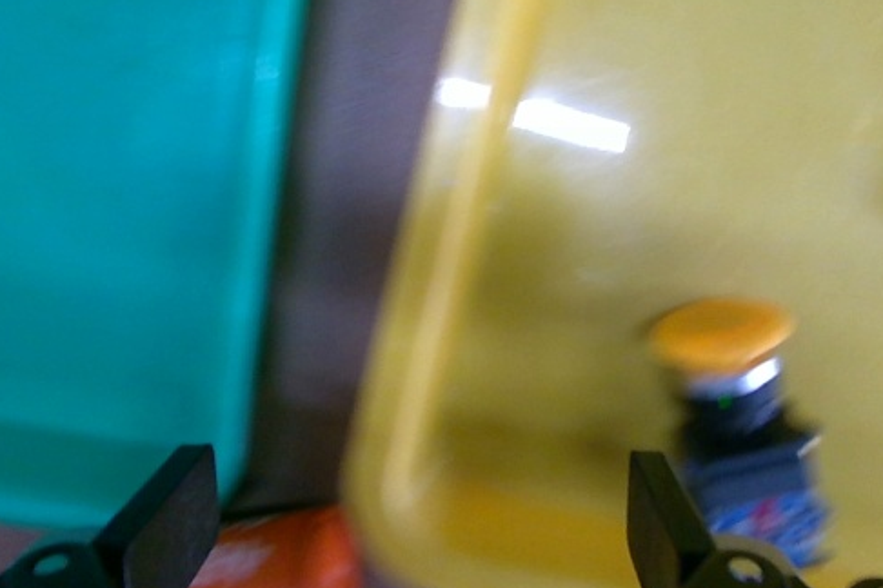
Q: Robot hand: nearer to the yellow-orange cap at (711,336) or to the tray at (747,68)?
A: The yellow-orange cap.
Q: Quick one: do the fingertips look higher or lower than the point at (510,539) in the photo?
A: Higher.
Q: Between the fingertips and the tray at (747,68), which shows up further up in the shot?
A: The tray at (747,68).
